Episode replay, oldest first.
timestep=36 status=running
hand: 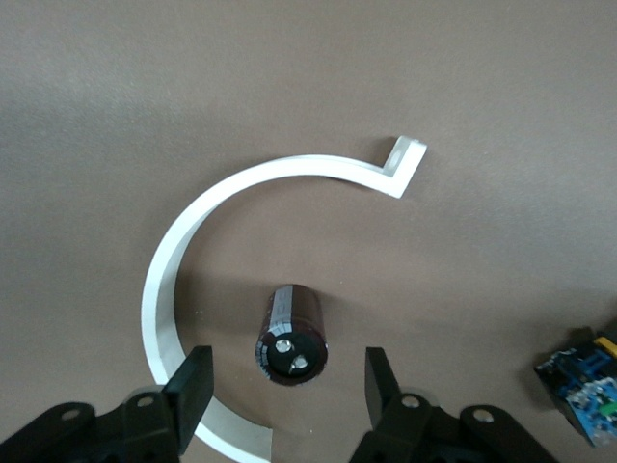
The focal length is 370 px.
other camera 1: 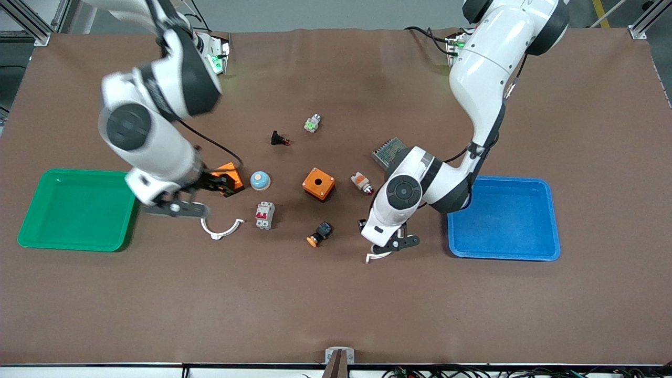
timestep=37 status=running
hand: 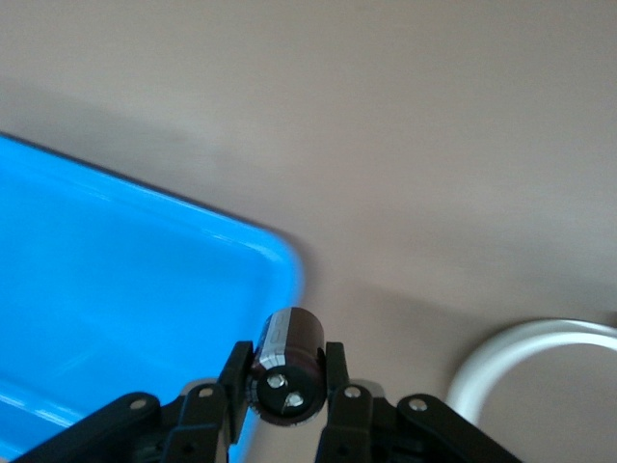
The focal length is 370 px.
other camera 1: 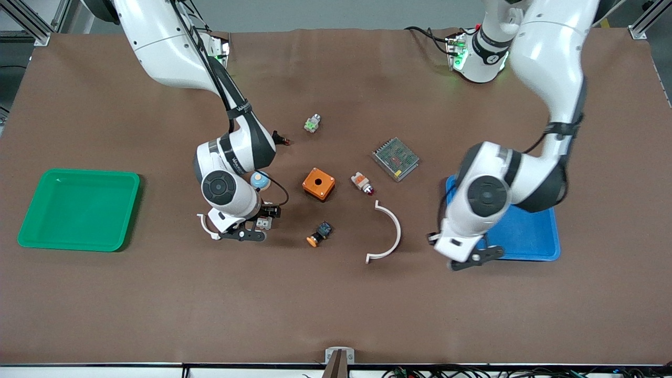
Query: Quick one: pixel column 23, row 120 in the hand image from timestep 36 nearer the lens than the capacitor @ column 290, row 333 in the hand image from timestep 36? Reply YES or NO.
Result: NO
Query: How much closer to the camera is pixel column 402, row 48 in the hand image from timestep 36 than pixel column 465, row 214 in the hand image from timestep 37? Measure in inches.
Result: 4.3 inches
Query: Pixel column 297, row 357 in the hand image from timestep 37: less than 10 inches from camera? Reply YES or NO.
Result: YES
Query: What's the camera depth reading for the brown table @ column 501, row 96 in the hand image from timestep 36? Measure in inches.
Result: 6.9 inches
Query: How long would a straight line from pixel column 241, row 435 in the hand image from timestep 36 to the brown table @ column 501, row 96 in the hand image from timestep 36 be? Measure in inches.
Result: 8.4 inches
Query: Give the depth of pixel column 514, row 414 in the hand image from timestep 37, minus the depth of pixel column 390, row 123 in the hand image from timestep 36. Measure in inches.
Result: 4.6 inches
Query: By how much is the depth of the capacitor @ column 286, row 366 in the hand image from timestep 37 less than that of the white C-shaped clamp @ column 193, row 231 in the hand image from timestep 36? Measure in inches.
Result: 1.4 inches
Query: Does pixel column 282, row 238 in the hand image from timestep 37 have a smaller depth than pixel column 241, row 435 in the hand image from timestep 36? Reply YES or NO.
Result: NO
